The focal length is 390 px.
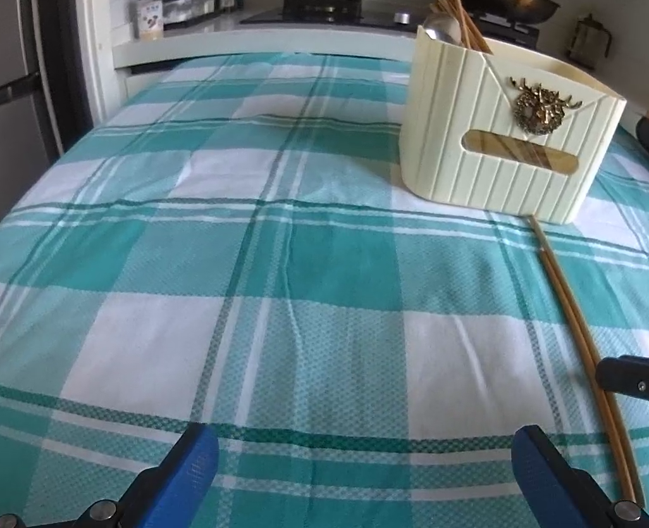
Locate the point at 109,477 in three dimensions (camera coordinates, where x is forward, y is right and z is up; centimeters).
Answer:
(13.1, -9.6, -8.6)

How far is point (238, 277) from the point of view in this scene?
223 millimetres

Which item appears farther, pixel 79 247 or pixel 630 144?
pixel 630 144

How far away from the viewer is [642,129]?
0.503 m

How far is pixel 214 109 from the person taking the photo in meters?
0.432

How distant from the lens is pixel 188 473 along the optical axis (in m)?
0.088

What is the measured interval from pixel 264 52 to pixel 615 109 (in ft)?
1.980

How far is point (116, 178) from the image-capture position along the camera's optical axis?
313 millimetres

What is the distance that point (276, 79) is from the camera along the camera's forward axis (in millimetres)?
528

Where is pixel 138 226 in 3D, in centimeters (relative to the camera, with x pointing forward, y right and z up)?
(25.9, -13.4, 3.0)

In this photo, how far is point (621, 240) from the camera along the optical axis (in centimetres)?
28.2

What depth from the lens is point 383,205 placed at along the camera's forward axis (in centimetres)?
28.5

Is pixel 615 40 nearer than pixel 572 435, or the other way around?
pixel 572 435

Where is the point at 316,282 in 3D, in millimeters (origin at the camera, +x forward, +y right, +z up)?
(222, -4, -10)

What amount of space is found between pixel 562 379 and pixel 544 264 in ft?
0.324

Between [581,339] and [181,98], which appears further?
[181,98]

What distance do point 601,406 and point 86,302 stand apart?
302mm

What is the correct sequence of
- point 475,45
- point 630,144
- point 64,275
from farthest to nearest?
point 630,144
point 475,45
point 64,275

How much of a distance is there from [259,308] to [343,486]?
102mm

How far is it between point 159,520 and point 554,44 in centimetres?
145.7

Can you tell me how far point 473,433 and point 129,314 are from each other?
0.620 feet

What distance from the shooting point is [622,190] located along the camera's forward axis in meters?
0.360

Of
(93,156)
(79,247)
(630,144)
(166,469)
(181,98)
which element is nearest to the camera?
(166,469)
